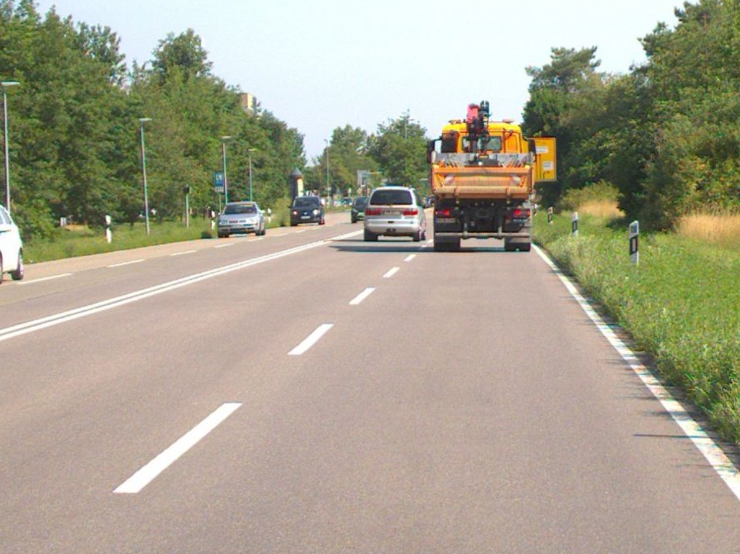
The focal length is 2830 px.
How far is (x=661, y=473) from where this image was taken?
51.0ft

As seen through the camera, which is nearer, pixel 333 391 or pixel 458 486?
pixel 458 486

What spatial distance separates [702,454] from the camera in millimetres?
16565

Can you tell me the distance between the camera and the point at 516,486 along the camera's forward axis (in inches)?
585

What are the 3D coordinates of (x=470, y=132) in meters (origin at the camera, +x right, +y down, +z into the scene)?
(2.68, -3.83, 75.33)

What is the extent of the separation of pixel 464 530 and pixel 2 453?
4437mm

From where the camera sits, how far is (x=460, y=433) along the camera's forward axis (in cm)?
1814

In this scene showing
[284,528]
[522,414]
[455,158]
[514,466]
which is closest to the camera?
[284,528]

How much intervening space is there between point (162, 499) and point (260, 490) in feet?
1.99

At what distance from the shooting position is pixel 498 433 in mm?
18050

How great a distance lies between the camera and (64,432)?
1796 cm

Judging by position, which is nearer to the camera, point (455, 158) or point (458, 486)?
point (458, 486)

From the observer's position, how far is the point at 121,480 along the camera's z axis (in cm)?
1513

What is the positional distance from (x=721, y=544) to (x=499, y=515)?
1.38 metres

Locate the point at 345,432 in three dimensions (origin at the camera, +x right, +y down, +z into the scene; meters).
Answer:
(-0.16, 0.99, 18.10)

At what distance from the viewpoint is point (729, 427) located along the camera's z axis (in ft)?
60.8

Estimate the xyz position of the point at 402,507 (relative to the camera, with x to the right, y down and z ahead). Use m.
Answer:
(0.16, 1.12, 13.91)

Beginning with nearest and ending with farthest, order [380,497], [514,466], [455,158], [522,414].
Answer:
1. [380,497]
2. [514,466]
3. [522,414]
4. [455,158]

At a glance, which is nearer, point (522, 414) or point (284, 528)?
point (284, 528)

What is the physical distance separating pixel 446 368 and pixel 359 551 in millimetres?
12563

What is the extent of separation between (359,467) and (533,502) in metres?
1.87

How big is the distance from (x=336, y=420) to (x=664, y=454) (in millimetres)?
3031

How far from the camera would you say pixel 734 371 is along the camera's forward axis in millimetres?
19139
